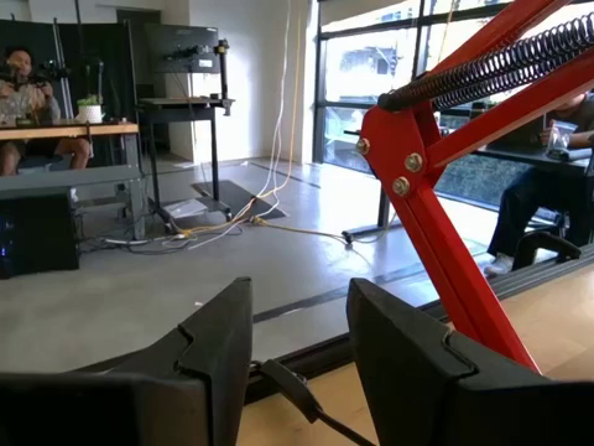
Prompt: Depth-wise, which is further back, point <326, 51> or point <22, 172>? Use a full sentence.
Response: In this photo, of point <326, 51> and point <22, 172>, the more distant one is point <326, 51>.

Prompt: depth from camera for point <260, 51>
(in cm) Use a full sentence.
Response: From the lens, point <260, 51> is about 466 centimetres away.

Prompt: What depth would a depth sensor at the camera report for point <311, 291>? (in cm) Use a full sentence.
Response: Looking through the camera, point <311, 291> is about 236 centimetres away.

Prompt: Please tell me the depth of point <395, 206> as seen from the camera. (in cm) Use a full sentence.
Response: The depth of point <395, 206> is 23 centimetres.

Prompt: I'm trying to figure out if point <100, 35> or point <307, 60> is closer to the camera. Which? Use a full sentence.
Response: Between point <307, 60> and point <100, 35>, the nearer to the camera turns out to be point <100, 35>.

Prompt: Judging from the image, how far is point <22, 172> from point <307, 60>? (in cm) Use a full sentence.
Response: The real-world distance between point <22, 172> and point <307, 60> is approximately 333 centimetres.

